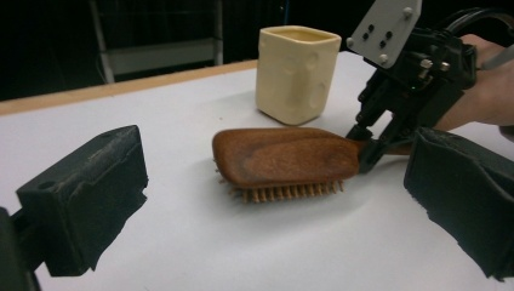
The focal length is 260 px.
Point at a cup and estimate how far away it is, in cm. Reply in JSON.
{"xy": [298, 49], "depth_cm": 28.9}
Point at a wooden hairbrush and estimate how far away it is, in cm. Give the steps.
Location: (280, 164)
Edge pixels: (218, 166), (358, 162)
Size in pixels = √((358 - 218)² + (166 - 162)²) = 140 px
Real size ≈ 12.4 cm
Depth = focal length × real size / size in pixels = 260 × 12.4 / 140 = 23.0 cm
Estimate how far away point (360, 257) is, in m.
0.20
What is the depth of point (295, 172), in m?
0.22
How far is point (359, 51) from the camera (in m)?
0.22
